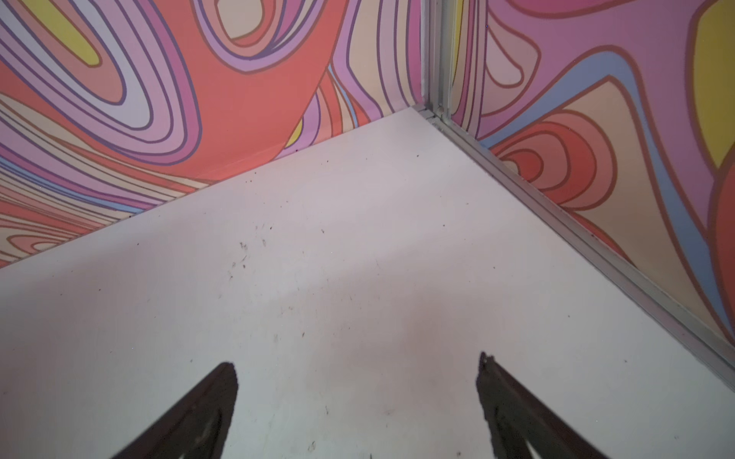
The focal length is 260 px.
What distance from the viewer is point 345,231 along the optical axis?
0.305 metres

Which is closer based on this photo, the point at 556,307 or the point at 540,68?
the point at 556,307

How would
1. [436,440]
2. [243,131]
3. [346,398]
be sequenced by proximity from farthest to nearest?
[243,131] > [346,398] > [436,440]

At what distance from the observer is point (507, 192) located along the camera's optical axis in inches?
11.40

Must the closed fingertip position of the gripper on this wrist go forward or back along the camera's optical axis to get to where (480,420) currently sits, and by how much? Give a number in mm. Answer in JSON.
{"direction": "forward", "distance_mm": 78}

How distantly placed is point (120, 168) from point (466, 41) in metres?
0.548

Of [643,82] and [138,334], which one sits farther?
[138,334]

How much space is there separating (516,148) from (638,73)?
14.1 centimetres

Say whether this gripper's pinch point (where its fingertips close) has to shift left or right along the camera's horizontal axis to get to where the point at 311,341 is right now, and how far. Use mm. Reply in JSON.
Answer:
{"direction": "left", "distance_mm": 39}

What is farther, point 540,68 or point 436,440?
point 540,68

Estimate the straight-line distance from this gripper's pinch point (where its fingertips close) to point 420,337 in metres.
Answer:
0.134

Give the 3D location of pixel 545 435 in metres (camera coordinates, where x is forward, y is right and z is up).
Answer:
(0.063, 0.047, -0.047)

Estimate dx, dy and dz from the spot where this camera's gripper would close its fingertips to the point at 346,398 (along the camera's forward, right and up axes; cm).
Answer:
(10.2, -0.7, -7.0)

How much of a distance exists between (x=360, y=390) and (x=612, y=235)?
10.63 inches

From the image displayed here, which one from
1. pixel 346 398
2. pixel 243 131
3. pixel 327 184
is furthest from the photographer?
pixel 243 131

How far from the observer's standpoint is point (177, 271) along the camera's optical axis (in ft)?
1.057

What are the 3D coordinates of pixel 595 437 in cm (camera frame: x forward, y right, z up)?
(15.7, 14.7, -11.8)

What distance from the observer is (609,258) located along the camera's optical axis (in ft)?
0.817

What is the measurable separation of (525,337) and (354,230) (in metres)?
0.184

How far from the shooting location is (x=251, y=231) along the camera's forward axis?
0.338 m

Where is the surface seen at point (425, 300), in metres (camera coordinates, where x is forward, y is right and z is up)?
(0.232, 0.064, -0.060)

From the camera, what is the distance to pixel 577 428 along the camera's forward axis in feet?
0.527

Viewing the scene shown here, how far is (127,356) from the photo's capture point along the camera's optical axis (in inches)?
10.26

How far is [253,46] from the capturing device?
14.13 inches

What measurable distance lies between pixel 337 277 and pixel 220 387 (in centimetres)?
18.3

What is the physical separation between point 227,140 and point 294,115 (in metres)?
0.116

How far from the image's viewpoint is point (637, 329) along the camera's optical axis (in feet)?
0.610
